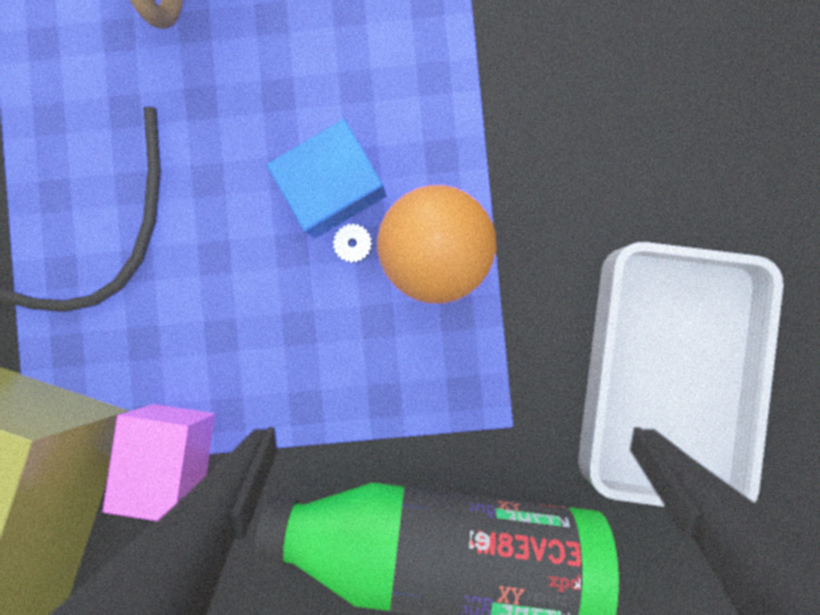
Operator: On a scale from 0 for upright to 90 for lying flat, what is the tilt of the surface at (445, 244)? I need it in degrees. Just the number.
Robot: 81
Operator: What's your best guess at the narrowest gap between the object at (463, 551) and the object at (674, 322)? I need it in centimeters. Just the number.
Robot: 0.8
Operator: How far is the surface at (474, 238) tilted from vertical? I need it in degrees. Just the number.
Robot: 54
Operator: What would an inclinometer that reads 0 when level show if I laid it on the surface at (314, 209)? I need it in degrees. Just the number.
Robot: 0
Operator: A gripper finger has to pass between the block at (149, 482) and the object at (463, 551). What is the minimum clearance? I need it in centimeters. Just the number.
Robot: 4.2
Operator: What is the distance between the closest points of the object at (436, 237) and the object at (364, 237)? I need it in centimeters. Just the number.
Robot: 1.0
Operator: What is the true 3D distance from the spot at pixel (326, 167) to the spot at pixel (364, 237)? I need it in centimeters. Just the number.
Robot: 4.0
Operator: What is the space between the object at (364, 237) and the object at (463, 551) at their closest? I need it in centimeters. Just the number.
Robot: 11.2
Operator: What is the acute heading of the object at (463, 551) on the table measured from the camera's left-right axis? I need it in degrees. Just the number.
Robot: 7
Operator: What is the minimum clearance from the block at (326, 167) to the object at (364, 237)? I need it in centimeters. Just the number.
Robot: 0.4
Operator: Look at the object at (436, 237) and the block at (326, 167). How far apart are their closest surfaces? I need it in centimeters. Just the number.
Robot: 1.2
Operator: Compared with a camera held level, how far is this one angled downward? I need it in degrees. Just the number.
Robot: 88
